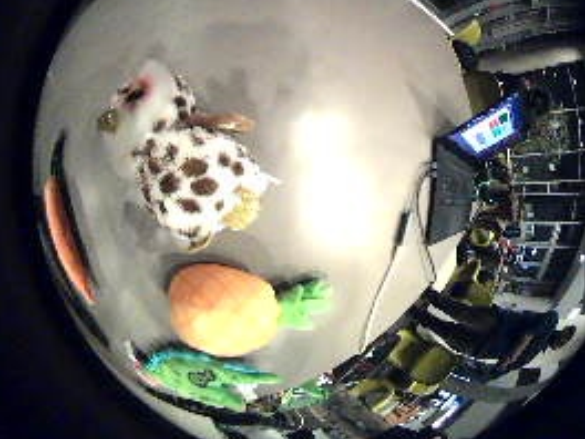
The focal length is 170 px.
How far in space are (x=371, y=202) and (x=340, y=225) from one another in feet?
0.21

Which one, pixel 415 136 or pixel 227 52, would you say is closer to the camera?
pixel 227 52

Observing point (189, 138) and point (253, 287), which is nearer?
point (189, 138)

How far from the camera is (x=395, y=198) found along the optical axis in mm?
255

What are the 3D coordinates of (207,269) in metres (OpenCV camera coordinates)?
(-0.081, 0.050, 0.157)

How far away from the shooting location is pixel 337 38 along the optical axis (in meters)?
0.15

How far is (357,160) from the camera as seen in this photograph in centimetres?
21.4

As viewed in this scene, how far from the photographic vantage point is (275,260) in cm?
21.0

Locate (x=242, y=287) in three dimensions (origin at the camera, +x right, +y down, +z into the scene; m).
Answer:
(-0.044, 0.060, 0.148)

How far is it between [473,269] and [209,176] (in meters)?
3.18

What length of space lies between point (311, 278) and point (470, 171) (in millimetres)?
642

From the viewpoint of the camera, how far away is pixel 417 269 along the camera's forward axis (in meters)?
0.33

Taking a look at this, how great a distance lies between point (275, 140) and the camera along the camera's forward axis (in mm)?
176

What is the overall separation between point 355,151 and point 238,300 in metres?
0.22

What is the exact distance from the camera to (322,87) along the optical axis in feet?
0.56

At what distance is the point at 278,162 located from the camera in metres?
0.18

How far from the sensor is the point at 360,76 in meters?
0.18

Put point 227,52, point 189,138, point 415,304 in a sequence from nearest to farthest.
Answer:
point 189,138 → point 227,52 → point 415,304

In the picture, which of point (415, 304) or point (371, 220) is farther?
point (415, 304)

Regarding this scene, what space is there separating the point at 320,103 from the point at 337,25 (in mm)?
168

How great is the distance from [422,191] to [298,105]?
0.30m

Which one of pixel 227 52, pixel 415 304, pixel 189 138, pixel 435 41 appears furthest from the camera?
pixel 415 304

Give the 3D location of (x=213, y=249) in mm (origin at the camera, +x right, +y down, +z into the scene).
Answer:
(-86, 36, 185)
